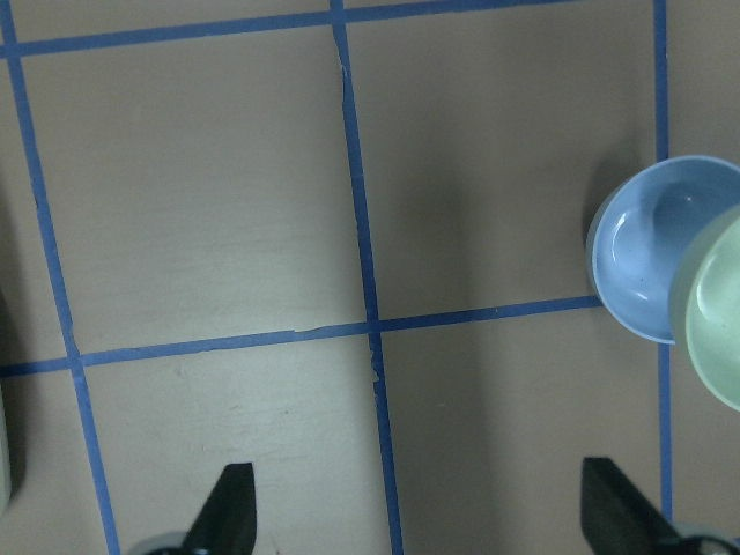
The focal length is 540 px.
* **offset from gripper axis to the blue bowl seen at x=649, y=220:** 20 cm to the right, 7 cm up
* **fingertip advance needed to reach the blue bowl seen at x=649, y=220:** 27 cm
